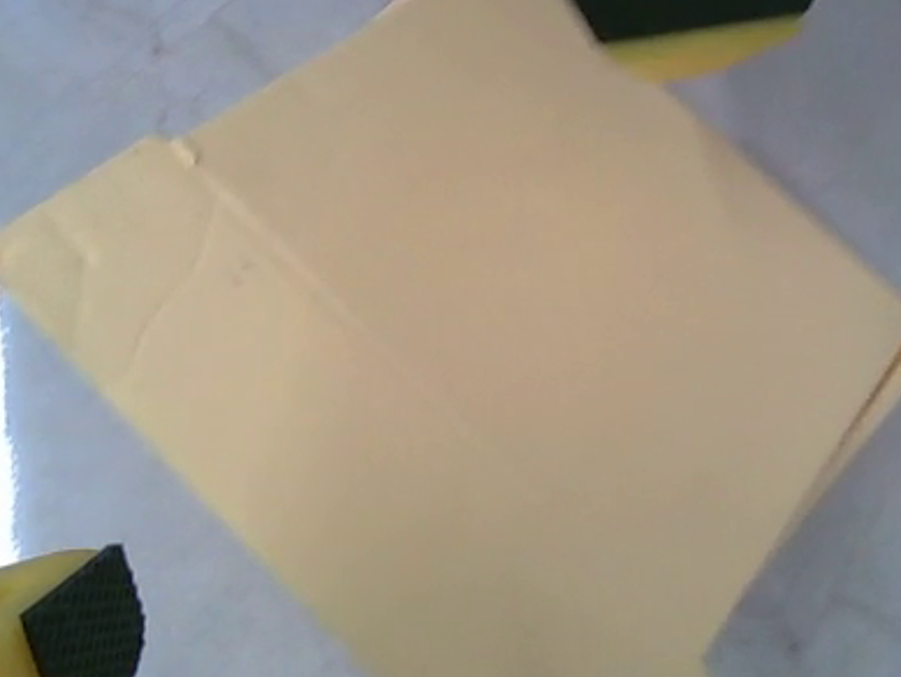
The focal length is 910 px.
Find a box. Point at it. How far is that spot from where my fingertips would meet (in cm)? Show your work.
Where the fingertips would meet: pixel (545, 597), depth ~ 9.3 cm
Box: pixel (475, 392), depth ~ 17.2 cm
Forward = object depth - fingertip depth = 17.2 - 9.3 = 7.9 cm
Right of the fingertips ~ -1.2 cm
Down from the fingertips ~ -0.9 cm
Straight-line distance = sqrt(forward**2 + right**2 + down**2) = sqrt(7.9**2 + (-1.2)**2 + (-0.9)**2) = 8.0 cm
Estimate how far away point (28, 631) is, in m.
0.075
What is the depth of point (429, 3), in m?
0.215
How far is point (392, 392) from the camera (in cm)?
16.7
